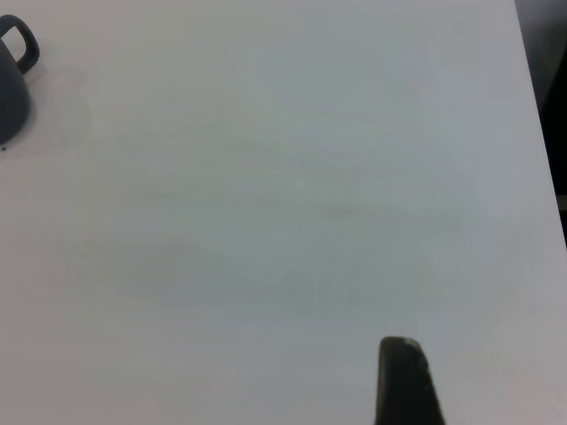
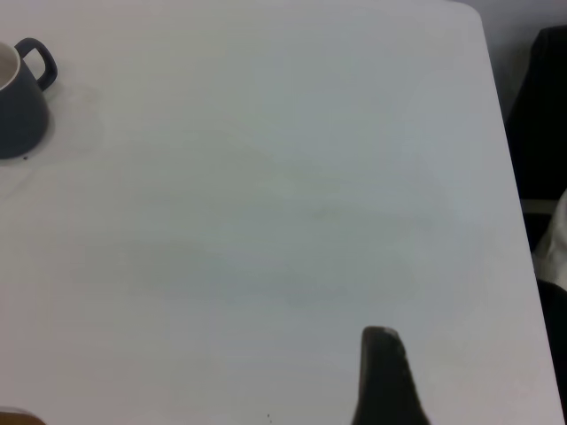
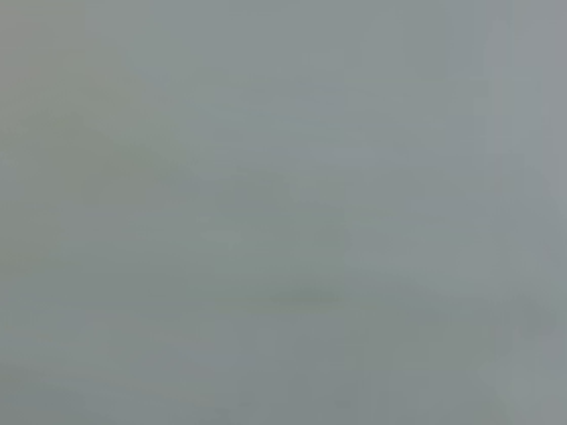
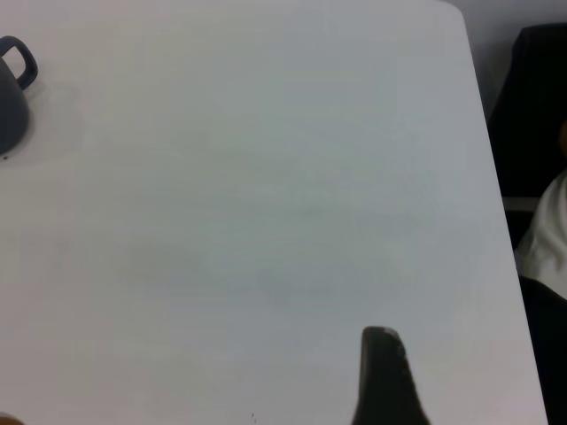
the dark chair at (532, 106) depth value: 92.1 cm.
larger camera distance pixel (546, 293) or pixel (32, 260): Pixel (546, 293).
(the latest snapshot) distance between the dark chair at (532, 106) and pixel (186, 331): 73.8 cm.
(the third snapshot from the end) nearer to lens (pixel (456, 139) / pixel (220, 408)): Pixel (220, 408).
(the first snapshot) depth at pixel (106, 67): 60.6 cm.
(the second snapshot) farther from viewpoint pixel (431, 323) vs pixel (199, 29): Pixel (199, 29).
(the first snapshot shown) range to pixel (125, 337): 47.0 cm.
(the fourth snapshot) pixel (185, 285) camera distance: 49.0 cm.
